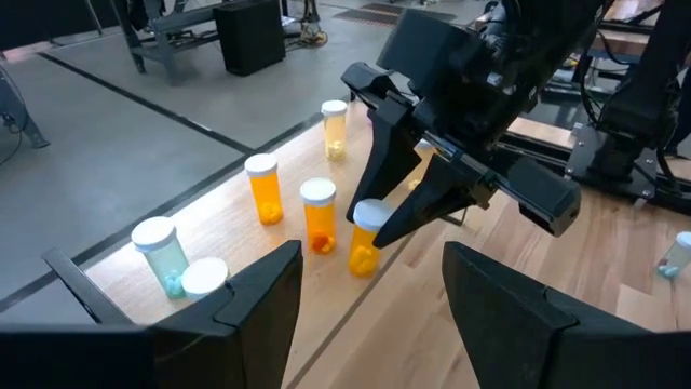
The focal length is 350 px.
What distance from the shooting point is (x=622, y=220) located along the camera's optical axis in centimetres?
51.1

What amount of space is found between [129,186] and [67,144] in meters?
0.774

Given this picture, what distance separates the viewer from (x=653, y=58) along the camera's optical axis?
0.453 meters

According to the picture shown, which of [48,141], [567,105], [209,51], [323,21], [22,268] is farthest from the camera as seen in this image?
[323,21]

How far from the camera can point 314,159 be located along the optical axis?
0.398 m

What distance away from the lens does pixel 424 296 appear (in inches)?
16.60

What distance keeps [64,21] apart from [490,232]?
15.835 feet

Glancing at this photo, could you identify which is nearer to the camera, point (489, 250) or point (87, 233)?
point (489, 250)

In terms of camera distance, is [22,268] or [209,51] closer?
[22,268]

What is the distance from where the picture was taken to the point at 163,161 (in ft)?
6.964

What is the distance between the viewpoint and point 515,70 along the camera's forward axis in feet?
0.623

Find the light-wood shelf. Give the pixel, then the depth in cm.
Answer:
[232,222], 31.9 cm

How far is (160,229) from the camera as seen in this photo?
227 millimetres

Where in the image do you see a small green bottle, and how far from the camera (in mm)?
(674, 254), 417 mm

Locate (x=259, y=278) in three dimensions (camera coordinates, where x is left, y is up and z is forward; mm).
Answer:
(20, -18, 78)

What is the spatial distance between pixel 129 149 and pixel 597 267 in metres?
2.520

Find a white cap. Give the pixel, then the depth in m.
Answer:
[373, 213], 0.243 m

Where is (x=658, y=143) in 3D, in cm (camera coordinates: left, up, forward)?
(-45.4, 7.9, 50.6)

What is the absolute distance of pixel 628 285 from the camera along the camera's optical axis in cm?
42.5

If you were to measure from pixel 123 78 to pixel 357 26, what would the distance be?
2.584m
